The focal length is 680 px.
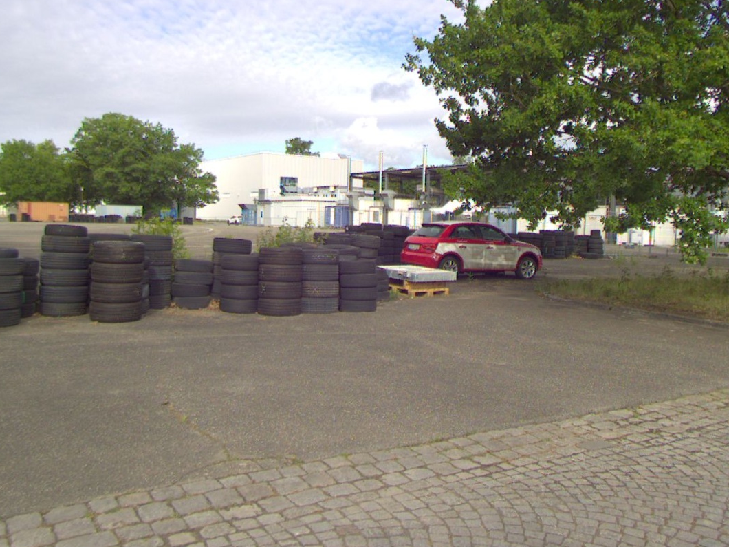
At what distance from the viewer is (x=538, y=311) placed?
430 inches

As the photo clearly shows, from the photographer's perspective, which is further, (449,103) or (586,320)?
(449,103)

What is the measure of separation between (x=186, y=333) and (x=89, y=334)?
1.06m

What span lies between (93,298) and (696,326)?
335 inches

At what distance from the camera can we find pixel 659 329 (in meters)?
9.68

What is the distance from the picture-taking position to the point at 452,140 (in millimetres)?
14270

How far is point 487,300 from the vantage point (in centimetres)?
1214

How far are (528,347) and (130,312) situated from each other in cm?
514

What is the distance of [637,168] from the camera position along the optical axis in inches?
431

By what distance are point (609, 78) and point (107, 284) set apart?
944 cm

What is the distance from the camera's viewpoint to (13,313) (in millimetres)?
8188

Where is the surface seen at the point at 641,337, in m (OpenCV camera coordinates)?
(3.51, 0.77, 8.88)

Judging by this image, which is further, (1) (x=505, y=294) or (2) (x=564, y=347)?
(1) (x=505, y=294)

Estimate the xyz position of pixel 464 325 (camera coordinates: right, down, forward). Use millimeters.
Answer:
(1329, 658, 9211)

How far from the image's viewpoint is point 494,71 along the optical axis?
12696 millimetres

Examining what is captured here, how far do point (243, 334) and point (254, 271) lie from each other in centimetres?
255

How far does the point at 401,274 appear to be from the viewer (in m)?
13.8

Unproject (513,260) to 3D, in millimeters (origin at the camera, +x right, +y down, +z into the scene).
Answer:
(3889, -343, 17992)

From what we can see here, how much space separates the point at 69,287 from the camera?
9.09m

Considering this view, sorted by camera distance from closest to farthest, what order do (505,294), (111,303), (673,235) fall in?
1. (111,303)
2. (673,235)
3. (505,294)

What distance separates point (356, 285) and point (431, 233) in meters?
6.22

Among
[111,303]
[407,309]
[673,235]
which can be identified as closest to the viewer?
[111,303]

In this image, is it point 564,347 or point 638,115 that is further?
point 638,115
